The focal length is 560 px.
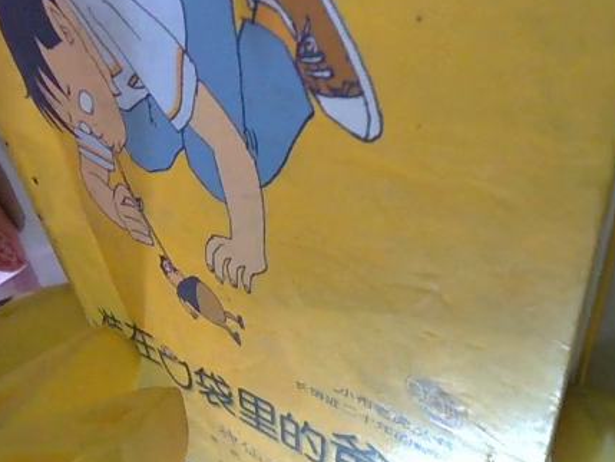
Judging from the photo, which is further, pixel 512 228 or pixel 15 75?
pixel 15 75

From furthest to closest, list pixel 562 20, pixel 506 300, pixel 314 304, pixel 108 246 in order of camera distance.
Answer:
pixel 108 246
pixel 314 304
pixel 506 300
pixel 562 20

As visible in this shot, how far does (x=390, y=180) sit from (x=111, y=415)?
0.173 feet

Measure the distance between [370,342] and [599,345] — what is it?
0.116ft

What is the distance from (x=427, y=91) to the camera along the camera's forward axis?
0.200 feet

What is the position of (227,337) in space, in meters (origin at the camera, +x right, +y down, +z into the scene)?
(-0.017, 0.023, 0.122)

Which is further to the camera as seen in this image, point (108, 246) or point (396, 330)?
point (108, 246)

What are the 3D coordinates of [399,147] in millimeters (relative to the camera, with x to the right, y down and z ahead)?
(11, -10, 68)

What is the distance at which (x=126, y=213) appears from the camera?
0.119 metres

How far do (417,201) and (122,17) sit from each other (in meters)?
0.052

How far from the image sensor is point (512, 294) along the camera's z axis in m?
0.070

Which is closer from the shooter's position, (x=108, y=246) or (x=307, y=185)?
(x=307, y=185)

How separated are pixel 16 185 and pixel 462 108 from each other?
165 mm

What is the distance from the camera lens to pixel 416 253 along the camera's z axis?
2.98 inches

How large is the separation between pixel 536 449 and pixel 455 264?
3.5cm

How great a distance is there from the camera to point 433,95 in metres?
0.061

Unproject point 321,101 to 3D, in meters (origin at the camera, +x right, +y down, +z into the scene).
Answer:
(0.002, -0.016, 0.071)

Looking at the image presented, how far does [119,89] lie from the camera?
9.6 cm

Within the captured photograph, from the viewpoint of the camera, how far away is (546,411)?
0.078 meters

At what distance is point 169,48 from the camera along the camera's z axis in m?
0.082

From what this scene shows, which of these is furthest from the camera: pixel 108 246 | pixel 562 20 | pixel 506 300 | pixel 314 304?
pixel 108 246

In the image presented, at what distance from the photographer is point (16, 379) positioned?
0.140m

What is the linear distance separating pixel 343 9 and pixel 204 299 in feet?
0.241
